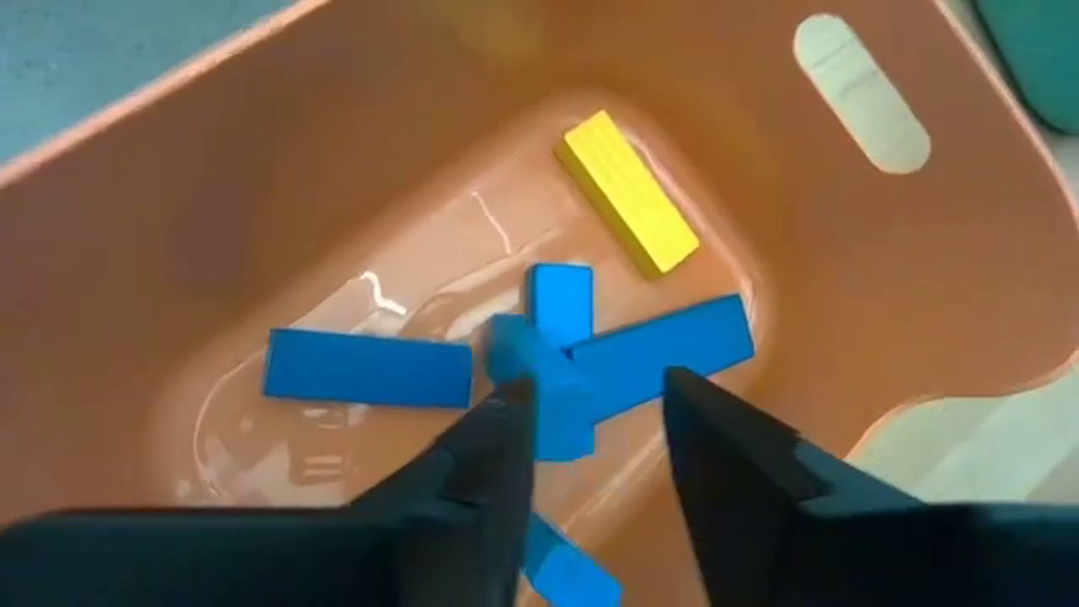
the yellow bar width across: 1.1 inches
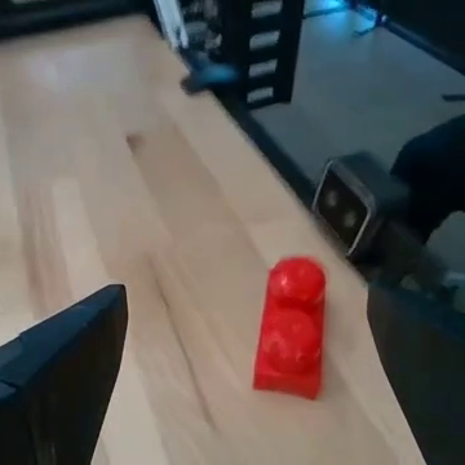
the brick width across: 1.2 inches
